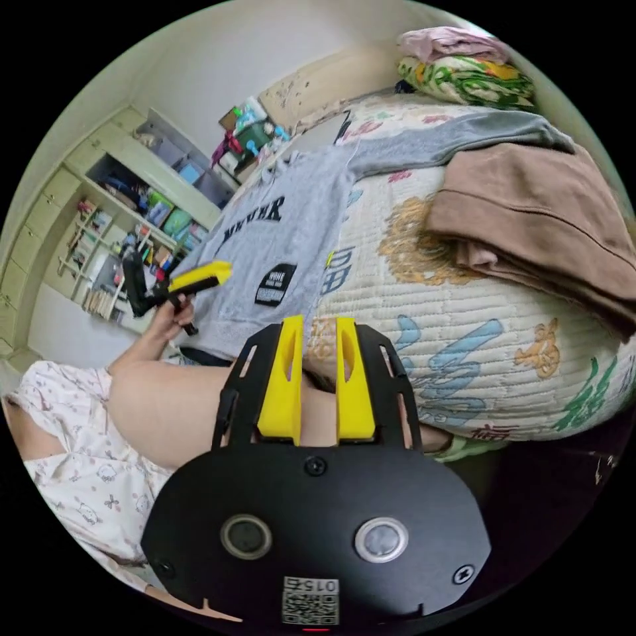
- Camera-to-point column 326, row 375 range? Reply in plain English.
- The distance between the lens and point column 326, row 375 is 30.7 cm.
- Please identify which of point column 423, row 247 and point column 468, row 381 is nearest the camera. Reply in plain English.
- Of point column 423, row 247 and point column 468, row 381, the lower depth value goes to point column 468, row 381.
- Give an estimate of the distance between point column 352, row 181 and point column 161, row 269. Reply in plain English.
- The distance separating point column 352, row 181 and point column 161, row 269 is roughly 326.9 cm.
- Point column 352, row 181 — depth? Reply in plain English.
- The camera sees point column 352, row 181 at a depth of 40.0 cm.
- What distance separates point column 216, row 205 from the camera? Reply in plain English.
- In camera coordinates, point column 216, row 205 has a depth of 277.4 cm.
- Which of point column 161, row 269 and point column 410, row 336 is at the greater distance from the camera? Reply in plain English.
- Of point column 161, row 269 and point column 410, row 336, the more remote from the camera is point column 161, row 269.
